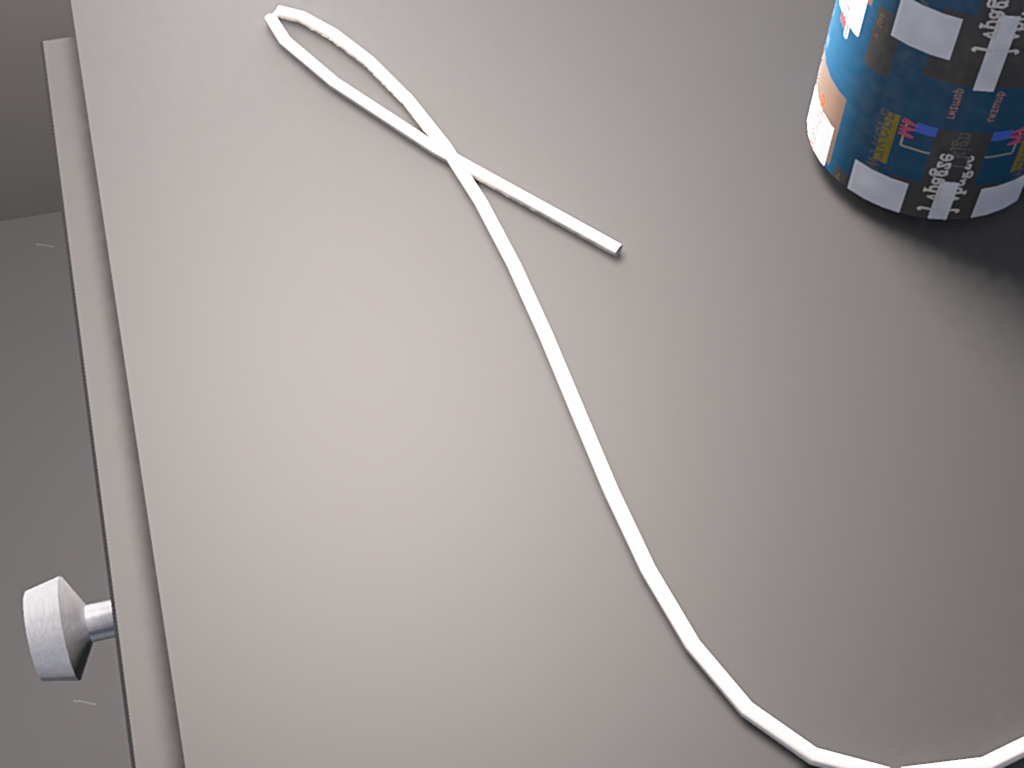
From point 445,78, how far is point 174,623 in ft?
0.580

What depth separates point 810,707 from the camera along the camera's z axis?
0.290m

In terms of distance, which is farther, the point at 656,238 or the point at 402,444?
the point at 656,238

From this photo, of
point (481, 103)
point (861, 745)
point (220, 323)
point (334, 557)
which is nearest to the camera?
point (861, 745)

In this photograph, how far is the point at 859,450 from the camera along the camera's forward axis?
32.9 cm

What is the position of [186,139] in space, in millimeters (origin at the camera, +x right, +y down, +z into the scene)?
(-86, -65, 386)

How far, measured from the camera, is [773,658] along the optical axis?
0.973ft

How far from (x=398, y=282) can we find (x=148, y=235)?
65mm

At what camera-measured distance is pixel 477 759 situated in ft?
0.925

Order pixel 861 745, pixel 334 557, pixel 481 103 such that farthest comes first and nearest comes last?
pixel 481 103 > pixel 334 557 > pixel 861 745

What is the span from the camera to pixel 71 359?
107.2cm

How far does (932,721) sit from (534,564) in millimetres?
86

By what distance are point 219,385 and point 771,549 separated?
0.130 m

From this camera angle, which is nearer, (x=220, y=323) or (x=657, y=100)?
(x=220, y=323)

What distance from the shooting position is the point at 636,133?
1.282 feet

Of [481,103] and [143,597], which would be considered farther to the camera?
[481,103]

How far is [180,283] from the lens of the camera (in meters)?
0.355

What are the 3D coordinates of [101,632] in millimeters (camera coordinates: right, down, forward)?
(-107, 65, 380)

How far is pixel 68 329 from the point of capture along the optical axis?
109.0 cm

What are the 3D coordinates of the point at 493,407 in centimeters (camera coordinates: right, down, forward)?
(-0.4, 0.5, 33.4)

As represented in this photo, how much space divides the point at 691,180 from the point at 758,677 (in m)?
0.142

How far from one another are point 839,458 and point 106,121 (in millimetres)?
211

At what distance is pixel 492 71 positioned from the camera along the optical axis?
405mm
